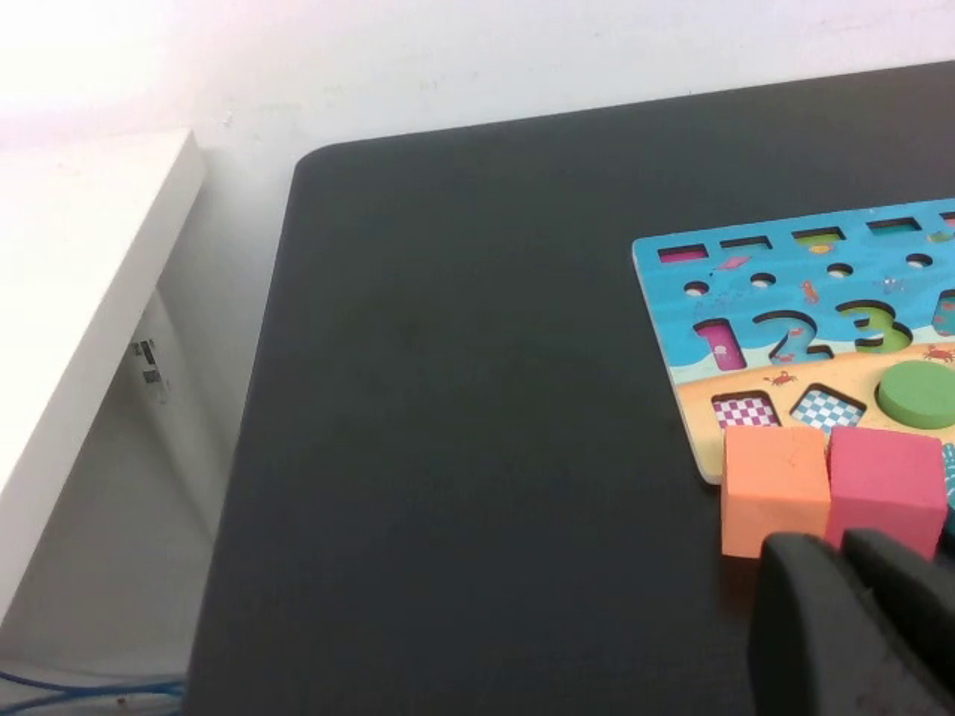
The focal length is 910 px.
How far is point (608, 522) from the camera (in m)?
0.348
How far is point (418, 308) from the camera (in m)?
0.469
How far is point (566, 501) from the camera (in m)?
0.358
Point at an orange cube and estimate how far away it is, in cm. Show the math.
Location: (773, 469)
Edge pixels: (721, 491), (828, 491)
Size in pixels = 828 − 721 = 107 px
True size ≈ 3.5 cm
Depth = focal length × true size / size in pixels = 910 × 3.5 / 107 = 29.8 cm
